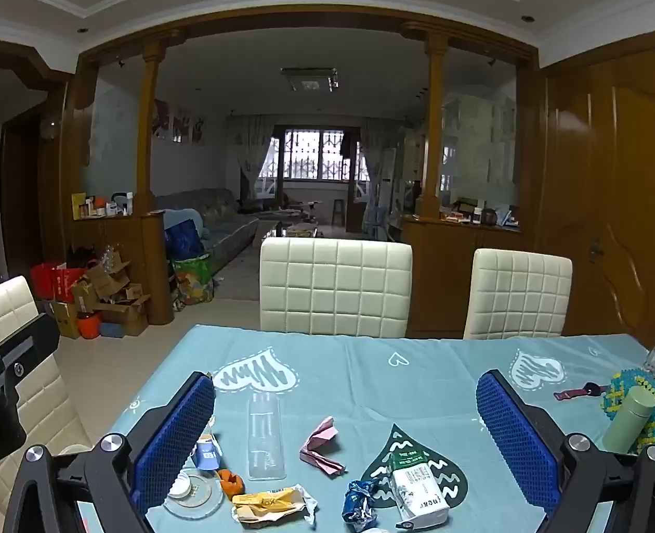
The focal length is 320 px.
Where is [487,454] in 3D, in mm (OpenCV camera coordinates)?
(239, 279, 376)

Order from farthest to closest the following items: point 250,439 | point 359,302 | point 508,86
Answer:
1. point 508,86
2. point 359,302
3. point 250,439

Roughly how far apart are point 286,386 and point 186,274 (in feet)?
7.721

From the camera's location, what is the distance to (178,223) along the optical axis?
2.730 metres

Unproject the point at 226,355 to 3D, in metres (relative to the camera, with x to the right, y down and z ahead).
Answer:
(-0.212, 0.182, 0.629)

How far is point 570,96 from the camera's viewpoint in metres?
1.398

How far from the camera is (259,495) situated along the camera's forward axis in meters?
0.302

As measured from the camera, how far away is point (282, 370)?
59.2cm

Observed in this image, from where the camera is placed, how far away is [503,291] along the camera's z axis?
2.772 ft

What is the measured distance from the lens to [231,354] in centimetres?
63.4

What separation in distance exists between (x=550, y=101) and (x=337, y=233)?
11.998ft

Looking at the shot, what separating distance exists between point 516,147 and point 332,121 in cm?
353.4

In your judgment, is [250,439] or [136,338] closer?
[250,439]

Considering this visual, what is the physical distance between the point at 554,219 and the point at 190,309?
2879 mm

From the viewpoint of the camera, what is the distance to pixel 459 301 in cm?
213.9

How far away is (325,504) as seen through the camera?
31.0cm

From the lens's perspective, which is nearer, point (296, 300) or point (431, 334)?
point (296, 300)

